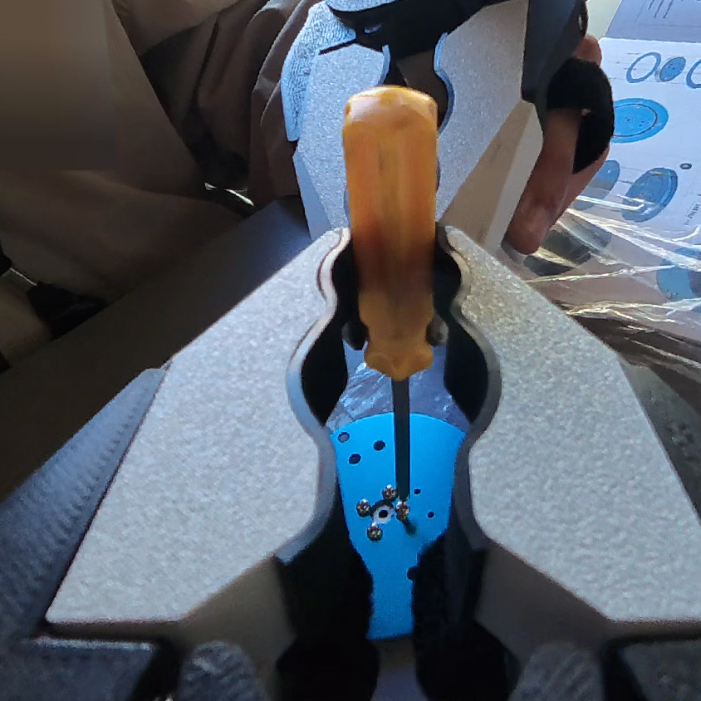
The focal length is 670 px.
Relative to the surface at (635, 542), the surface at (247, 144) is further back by 36.1 centimeters.
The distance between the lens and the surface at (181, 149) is 41.1 centimeters.
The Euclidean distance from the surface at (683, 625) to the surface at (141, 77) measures 39.5 centimeters.
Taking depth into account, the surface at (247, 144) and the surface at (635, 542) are 40.5 centimeters apart.
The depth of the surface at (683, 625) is 6.3 centimeters.
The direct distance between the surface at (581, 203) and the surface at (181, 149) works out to 24.3 centimeters.
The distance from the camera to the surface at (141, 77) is 38.0 centimeters.
